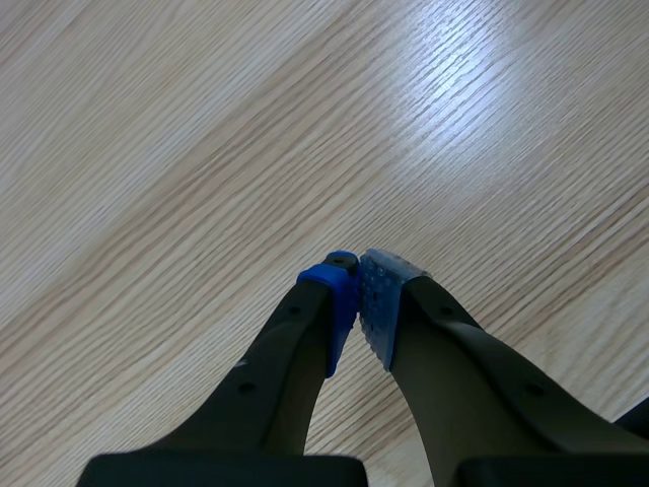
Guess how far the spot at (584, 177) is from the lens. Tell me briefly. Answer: 0.149m from the camera.
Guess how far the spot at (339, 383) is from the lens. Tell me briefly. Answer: 0.163m from the camera.
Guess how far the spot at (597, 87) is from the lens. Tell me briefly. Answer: 0.152m from the camera.
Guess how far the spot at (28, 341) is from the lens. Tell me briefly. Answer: 0.215m from the camera.
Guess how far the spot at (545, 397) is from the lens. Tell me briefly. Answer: 0.062m from the camera.
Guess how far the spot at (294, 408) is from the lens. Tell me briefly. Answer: 0.073m from the camera.
